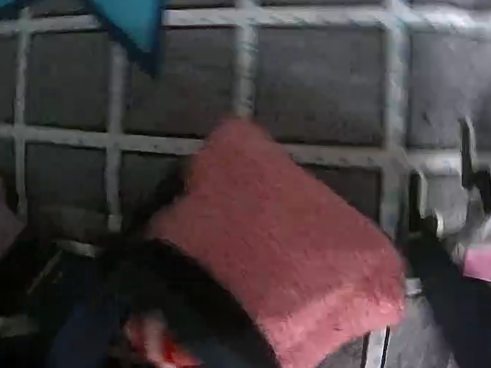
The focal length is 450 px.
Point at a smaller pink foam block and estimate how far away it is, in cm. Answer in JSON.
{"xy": [307, 264], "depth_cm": 9.6}
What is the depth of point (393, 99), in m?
0.114
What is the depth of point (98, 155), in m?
0.133
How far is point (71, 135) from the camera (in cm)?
13.6
